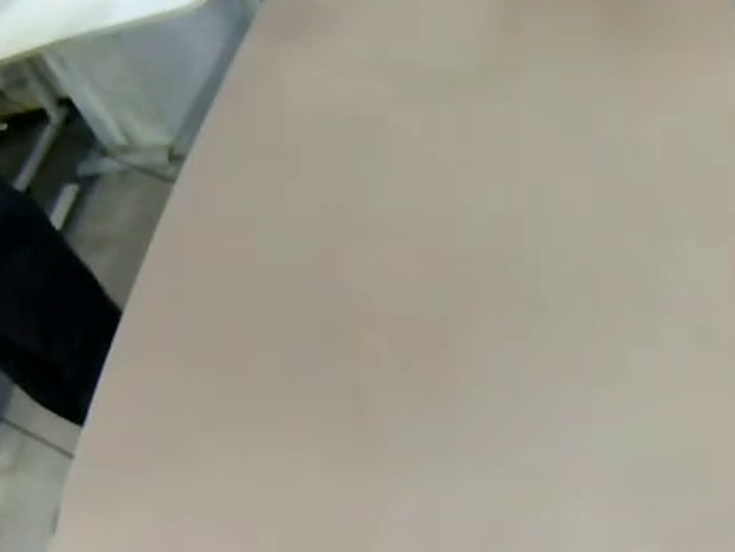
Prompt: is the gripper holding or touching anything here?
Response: Nothing that I can see, and no gripper fingers are in view.

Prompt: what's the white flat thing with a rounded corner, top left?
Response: a table or desk

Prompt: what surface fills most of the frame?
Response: a bare beige tabletop

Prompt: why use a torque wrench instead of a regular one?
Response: It lets you tighten a bolt to a set torque, so it's neither too loose nor overtightened.

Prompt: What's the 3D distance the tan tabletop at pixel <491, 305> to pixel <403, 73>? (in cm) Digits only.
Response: 34

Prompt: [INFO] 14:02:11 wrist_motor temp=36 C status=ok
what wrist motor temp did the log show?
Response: 36 °C

